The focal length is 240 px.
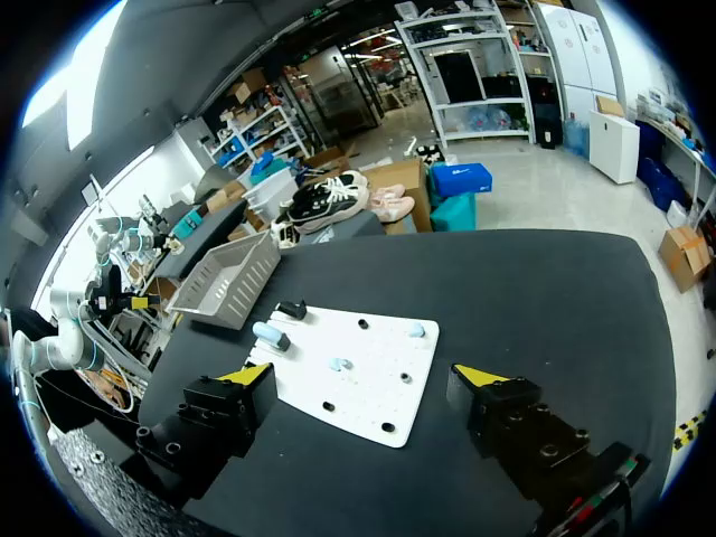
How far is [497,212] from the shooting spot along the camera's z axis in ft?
4.813

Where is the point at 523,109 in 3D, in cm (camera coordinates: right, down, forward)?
(188.0, -202.2, 172.5)

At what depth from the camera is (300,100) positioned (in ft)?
8.335

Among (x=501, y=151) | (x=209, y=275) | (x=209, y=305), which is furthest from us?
(x=501, y=151)

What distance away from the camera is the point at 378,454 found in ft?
0.678

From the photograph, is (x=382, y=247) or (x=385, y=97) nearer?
(x=382, y=247)

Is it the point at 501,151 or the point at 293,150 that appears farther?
the point at 293,150

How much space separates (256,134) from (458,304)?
4323 mm

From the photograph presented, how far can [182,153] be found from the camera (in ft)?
11.192

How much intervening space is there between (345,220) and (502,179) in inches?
67.73

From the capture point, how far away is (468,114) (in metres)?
2.167

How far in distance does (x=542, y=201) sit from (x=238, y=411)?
200.2 cm

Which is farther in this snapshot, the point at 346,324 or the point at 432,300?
the point at 346,324

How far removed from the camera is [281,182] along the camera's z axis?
1.750 m

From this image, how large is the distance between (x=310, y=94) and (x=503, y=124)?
2.820 m

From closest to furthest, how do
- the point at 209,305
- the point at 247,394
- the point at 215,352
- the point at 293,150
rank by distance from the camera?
the point at 247,394
the point at 215,352
the point at 209,305
the point at 293,150

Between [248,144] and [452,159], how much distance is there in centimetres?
364.0

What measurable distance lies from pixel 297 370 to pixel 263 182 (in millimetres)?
1775

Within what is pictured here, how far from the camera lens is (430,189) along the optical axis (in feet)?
4.207

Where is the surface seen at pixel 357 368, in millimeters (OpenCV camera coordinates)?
(-7, 110, 282)

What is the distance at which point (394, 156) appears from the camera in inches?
111.81

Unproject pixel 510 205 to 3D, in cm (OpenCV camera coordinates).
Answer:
(110.6, -56.7, 145.5)

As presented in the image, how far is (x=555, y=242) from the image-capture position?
0.281 metres
